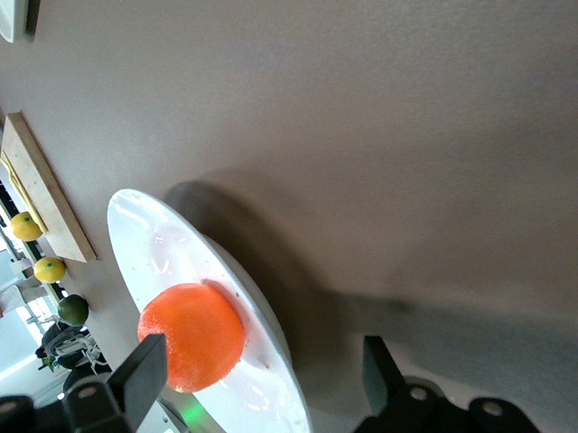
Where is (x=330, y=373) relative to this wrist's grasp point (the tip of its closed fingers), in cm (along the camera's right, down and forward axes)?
(3.4, 3.3, 4.4)

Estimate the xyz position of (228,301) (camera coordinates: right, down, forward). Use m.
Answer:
(-0.045, 0.059, 0.247)

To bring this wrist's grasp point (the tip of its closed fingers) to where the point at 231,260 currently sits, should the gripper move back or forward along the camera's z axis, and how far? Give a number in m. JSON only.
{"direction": "forward", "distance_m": 0.044}

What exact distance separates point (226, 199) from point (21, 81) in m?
0.389

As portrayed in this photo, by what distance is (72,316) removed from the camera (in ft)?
2.909

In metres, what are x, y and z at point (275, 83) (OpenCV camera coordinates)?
(-0.006, -0.055, 0.144)

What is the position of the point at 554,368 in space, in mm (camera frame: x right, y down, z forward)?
(85, 49, 113)

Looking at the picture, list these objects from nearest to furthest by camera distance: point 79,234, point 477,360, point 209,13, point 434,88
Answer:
point 434,88 < point 477,360 < point 209,13 < point 79,234

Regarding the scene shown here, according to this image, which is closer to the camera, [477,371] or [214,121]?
[477,371]

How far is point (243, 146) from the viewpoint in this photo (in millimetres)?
176

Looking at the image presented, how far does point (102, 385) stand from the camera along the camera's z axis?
0.361ft

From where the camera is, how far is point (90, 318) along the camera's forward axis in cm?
98.6

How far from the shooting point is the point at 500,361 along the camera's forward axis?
0.125 m

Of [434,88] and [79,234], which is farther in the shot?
[79,234]

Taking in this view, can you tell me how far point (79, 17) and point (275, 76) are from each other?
7.58 inches

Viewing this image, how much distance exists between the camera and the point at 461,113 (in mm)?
100

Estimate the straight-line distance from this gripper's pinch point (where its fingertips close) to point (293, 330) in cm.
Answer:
5.7

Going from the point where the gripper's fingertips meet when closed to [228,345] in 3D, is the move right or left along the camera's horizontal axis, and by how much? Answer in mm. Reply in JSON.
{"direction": "left", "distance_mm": 31}

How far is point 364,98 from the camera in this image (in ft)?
0.391

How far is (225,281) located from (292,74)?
0.148 metres

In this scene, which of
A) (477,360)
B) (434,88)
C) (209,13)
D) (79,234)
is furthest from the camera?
(79,234)

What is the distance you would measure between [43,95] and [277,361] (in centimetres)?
39.5

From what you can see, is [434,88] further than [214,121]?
No

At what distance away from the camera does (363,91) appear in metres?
0.118

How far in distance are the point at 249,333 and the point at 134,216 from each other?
12.0cm

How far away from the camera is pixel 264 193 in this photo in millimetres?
180

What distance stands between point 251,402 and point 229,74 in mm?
236
